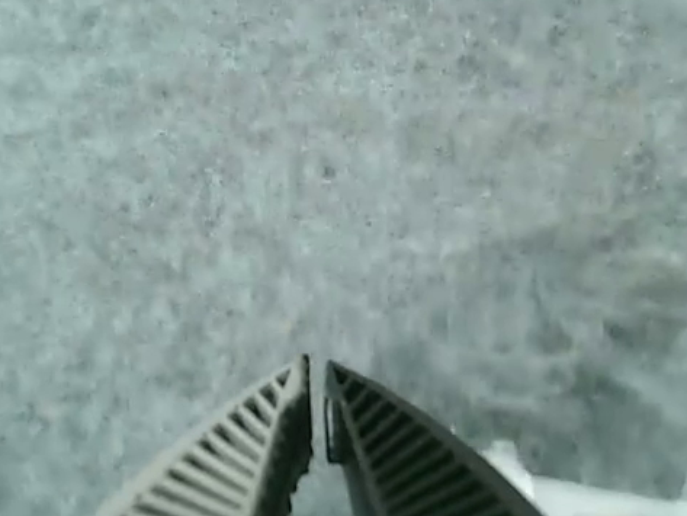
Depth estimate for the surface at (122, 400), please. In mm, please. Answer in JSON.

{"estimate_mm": 180}

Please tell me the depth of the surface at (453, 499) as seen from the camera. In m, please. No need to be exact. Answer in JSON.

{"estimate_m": 0.09}

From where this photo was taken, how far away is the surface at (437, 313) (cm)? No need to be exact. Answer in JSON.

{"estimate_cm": 18}

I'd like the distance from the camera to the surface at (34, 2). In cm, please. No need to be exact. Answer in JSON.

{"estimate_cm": 23}

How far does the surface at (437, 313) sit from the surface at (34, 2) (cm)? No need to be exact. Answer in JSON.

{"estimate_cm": 17}

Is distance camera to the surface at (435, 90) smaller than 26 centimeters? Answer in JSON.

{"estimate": true}

